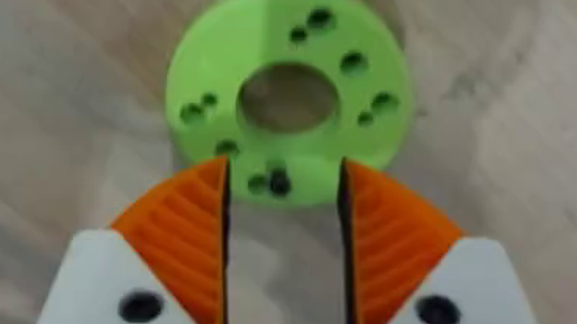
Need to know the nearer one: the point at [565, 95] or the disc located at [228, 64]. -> the disc located at [228, 64]
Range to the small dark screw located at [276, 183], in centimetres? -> 22.1 centimetres
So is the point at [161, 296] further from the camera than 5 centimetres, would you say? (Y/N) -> Y
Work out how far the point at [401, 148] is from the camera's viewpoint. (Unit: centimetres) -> 24.2 centimetres
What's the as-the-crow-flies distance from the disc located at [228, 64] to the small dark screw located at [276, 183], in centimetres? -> 5.0 centimetres
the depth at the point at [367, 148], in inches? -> 8.6 inches
